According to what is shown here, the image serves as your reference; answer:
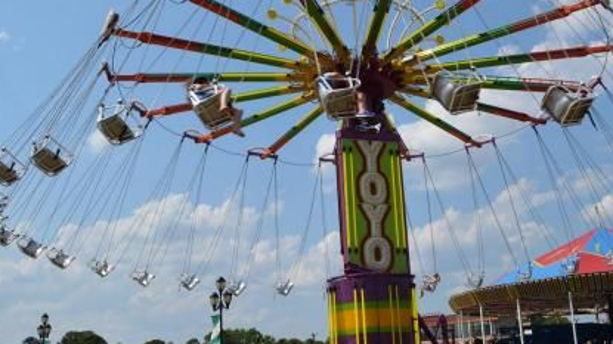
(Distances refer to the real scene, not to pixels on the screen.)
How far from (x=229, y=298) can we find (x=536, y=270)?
482 inches

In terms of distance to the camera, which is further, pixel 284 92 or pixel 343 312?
pixel 284 92

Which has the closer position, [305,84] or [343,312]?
[343,312]

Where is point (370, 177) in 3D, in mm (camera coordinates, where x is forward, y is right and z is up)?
(16975, 1460, -133)

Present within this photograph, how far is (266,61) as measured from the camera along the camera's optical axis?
1833cm

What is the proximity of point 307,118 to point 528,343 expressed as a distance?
22751 millimetres

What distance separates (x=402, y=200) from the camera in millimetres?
17197

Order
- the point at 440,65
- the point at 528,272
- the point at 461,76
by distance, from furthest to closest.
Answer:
the point at 528,272 → the point at 440,65 → the point at 461,76

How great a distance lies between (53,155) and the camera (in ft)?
49.9

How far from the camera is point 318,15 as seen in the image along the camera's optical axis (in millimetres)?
16488

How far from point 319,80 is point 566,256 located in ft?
63.8

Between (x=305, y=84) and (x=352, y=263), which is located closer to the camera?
(x=352, y=263)

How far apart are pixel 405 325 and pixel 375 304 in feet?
2.63

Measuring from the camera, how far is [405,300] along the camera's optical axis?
641 inches

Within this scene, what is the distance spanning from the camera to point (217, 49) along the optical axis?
57.3 feet

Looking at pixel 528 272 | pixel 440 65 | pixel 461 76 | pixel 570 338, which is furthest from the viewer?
pixel 570 338

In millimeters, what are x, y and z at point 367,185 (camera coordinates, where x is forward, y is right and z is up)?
(16915, 1387, -301)

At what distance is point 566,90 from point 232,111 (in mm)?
6369

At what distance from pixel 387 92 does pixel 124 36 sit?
21.0 ft

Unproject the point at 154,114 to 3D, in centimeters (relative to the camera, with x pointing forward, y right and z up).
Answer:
(1929, -392, 149)

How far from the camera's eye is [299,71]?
1877cm

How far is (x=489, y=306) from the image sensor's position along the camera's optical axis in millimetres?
34372

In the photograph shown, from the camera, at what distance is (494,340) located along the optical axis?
4000 cm
